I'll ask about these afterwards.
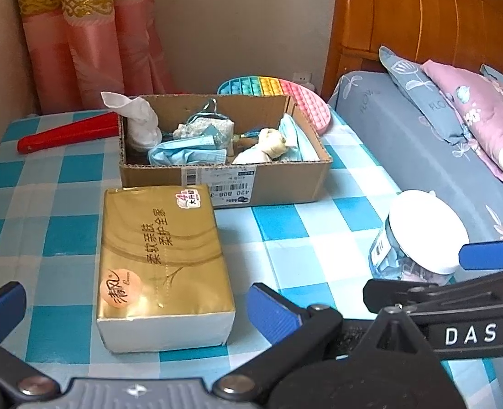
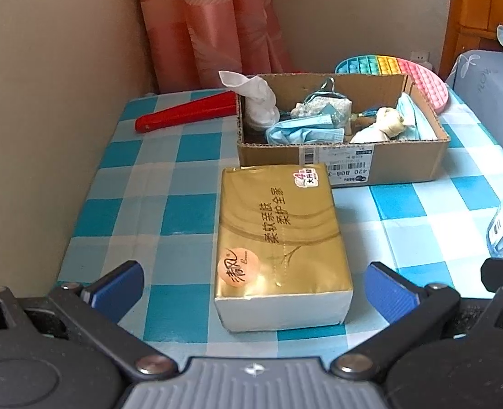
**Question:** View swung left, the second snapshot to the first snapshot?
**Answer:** No.

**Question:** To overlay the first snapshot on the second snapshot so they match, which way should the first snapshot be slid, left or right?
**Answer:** Right.

